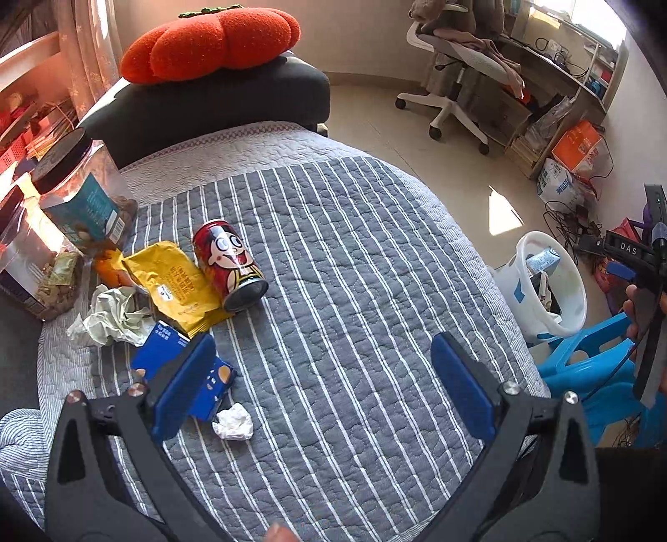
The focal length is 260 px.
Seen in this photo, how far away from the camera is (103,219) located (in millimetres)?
216

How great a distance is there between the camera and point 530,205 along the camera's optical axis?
3.000ft

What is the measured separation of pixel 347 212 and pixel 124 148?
43.3cm

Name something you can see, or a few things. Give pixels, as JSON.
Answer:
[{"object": "white bin", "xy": [577, 287]}]

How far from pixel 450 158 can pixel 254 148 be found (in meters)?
0.94

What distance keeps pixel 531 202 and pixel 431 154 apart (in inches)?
23.30

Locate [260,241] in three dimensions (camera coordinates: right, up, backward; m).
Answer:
(-0.073, 0.025, -0.299)

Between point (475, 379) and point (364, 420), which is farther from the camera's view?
point (364, 420)

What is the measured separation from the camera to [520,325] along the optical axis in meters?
0.30

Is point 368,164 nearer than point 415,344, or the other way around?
point 415,344

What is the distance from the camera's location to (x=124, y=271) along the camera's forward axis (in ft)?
0.69

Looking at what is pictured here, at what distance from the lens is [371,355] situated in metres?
0.24

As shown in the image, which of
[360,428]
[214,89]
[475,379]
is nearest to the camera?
[475,379]

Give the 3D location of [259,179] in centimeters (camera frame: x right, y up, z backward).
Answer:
(-8.7, 11.5, -33.7)

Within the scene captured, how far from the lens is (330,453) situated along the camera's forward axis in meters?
0.18

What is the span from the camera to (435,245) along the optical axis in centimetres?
32.3

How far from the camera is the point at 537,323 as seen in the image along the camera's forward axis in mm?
260

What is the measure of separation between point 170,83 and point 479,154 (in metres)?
1.34
